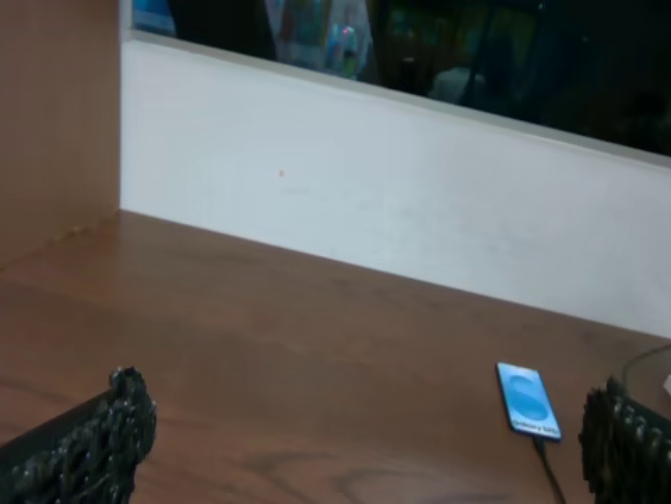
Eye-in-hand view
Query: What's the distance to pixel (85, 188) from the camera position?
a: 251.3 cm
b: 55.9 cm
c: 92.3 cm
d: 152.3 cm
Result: c
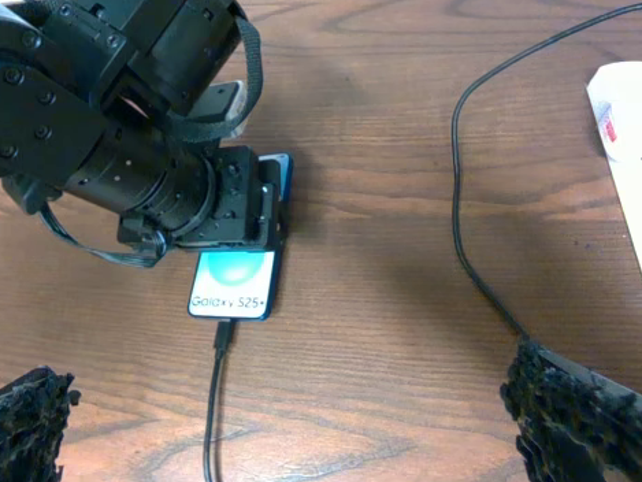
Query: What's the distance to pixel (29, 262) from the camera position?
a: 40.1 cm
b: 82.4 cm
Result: a
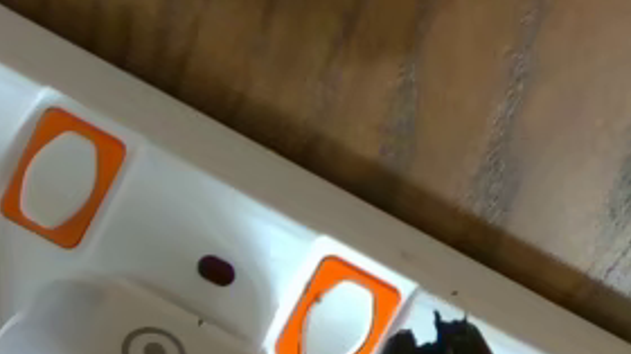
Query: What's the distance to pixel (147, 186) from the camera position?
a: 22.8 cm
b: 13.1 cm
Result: b
